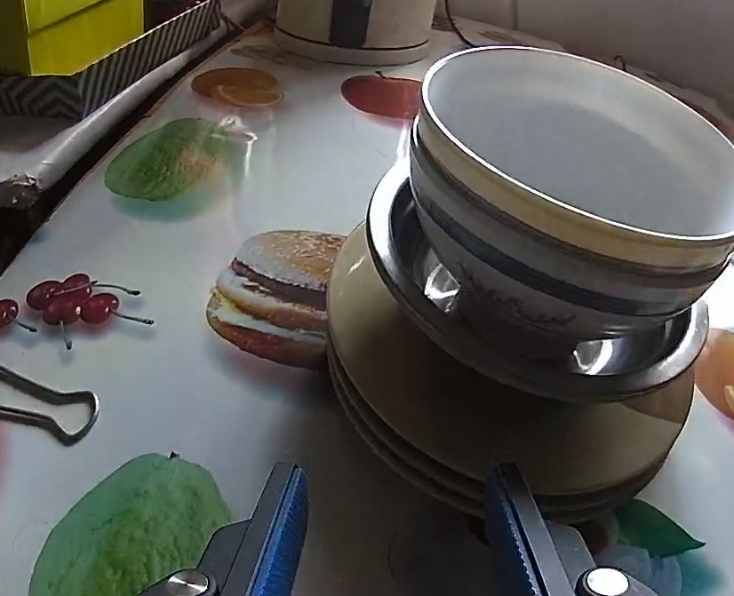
measured depth of the point at (x=550, y=60) (inches): 7
more remote of the point at (x=101, y=507) and the point at (x=65, y=55): point at (x=65, y=55)
the point at (x=679, y=330) depth (inches): 7
the point at (x=177, y=37)/the point at (x=163, y=340) closer to camera: point at (x=163, y=340)
direct distance the point at (x=163, y=340)–the point at (x=550, y=60) (inches): 7
spatial distance the point at (x=101, y=507) to the point at (x=679, y=330) (inches): 8
the point at (x=581, y=215) camera range (inches): 5
